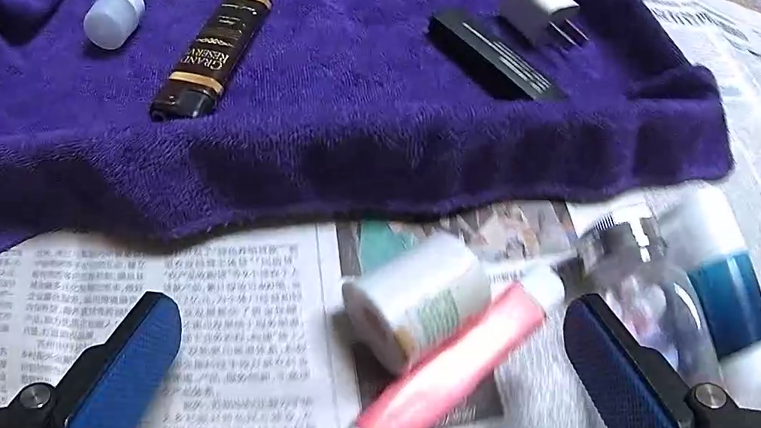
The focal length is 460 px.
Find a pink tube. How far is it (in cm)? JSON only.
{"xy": [440, 384], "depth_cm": 11.3}
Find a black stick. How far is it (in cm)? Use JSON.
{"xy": [496, 65], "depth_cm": 18.5}
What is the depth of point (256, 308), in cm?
12.9
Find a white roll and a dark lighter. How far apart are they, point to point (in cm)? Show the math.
White roll: at (417, 309), depth ≈ 10.8 cm
Dark lighter: at (214, 65), depth ≈ 16.4 cm
Gap in the image plane ≈ 10.1 cm
Depth gap = 16.4 - 10.8 = 5.6 cm
Total distance = √(gap in the image plane² + depth gap²) = √(10.1² + 5.6²) = 11.5 cm
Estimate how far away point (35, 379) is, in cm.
10.1
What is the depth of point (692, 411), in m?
0.060
